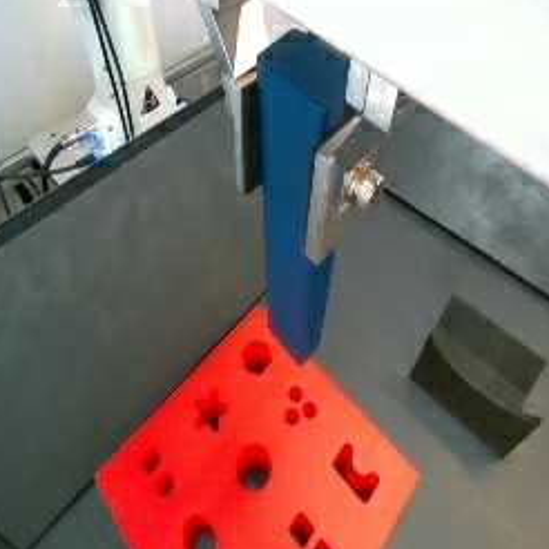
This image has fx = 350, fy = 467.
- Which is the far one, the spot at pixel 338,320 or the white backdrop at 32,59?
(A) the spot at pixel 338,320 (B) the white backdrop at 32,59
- B
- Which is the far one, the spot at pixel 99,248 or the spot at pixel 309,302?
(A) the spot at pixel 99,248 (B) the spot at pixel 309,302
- A
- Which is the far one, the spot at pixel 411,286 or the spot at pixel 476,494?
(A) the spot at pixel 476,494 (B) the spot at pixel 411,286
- B
